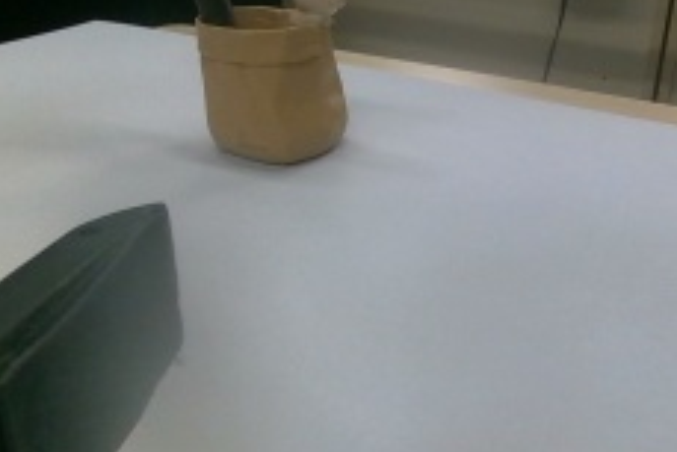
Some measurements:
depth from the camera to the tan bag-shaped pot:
0.35 m
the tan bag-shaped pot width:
0.08 m
